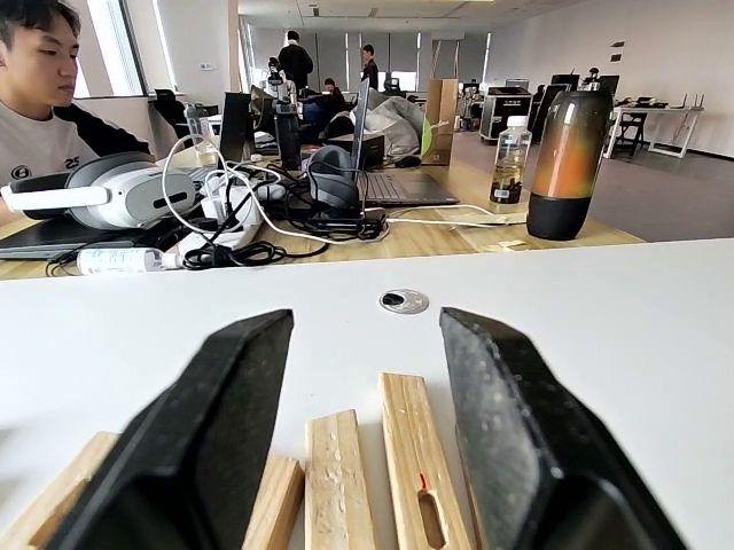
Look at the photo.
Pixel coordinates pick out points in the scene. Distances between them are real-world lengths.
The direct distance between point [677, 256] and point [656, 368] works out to 0.308 meters.
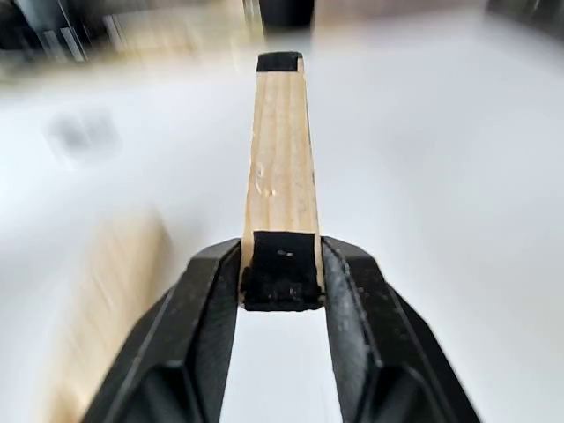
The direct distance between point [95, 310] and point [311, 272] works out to 0.108 meters.
